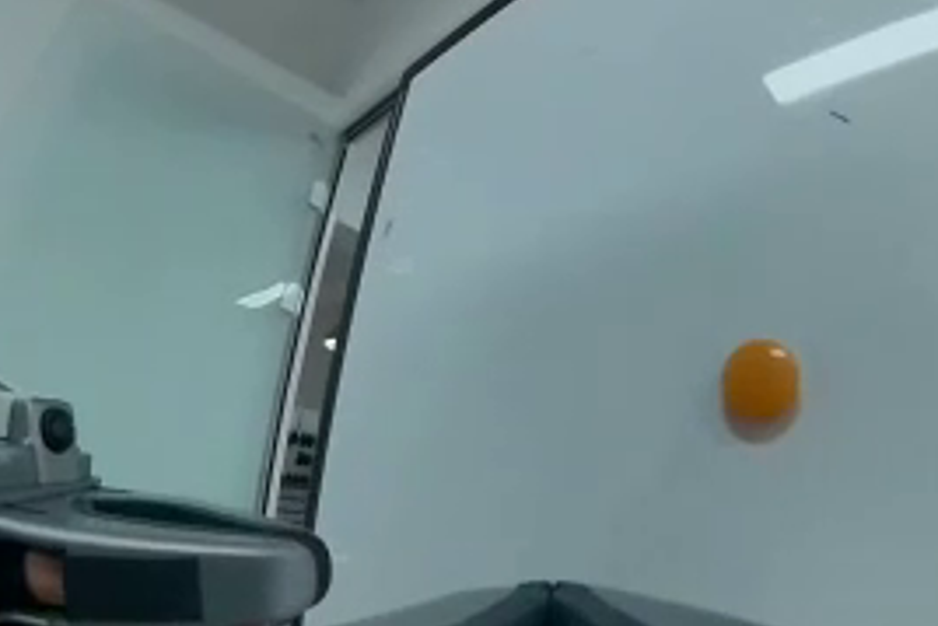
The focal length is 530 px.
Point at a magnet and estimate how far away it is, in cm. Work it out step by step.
Position in the image: (761, 382)
Opposite edges: (763, 340), (763, 438)
Apparent span = 438 - 340 = 98 px
Physical span ≈ 3.8 cm
Distance from the camera = focal length · physical span / apparent span = 530 · 3.8 / 98 = 20.6 cm
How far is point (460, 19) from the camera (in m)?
1.32
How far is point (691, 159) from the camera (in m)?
0.26
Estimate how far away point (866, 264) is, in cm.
18.4
